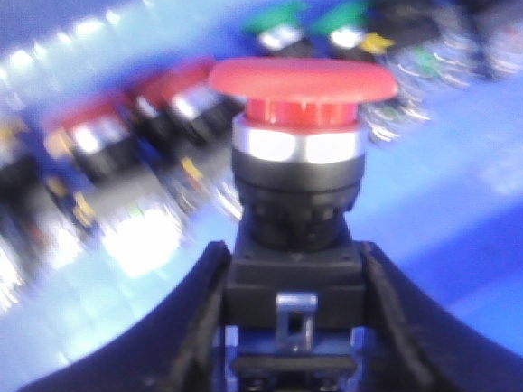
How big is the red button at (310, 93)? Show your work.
Real size: about 3.4 cm
Edge pixels: (220, 91), (394, 95)
Size in pixels = sqrt((394 - 220)^2 + (95 - 91)^2) = 174 px
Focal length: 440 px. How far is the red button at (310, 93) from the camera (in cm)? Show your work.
Distance from the camera = focal length * real size / size in pixels = 440 * 3.4 / 174 = 8.6 cm
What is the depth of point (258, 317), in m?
0.096
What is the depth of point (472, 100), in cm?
28.1
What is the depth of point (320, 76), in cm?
8.1
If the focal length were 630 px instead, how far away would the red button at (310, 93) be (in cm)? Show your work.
Distance from the camera = focal length * real size / size in pixels = 630 * 3.4 / 174 = 12.3 cm
